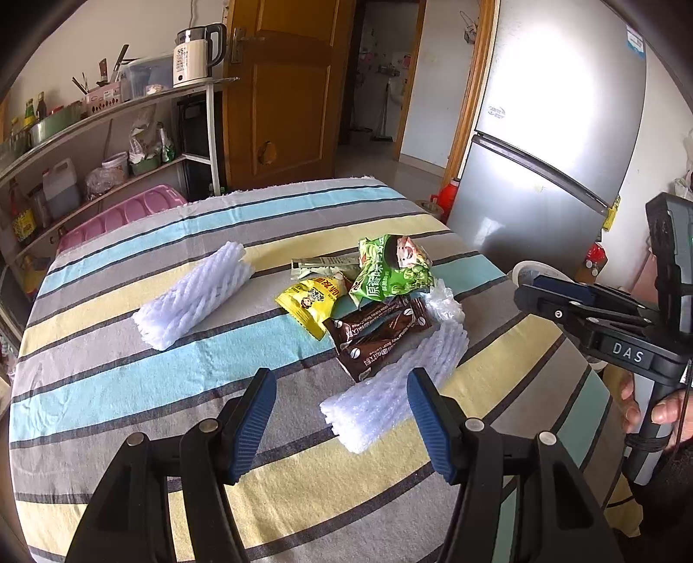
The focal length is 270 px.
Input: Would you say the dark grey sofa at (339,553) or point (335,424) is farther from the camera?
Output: dark grey sofa not found
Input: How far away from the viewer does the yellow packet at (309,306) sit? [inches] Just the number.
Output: 7.7
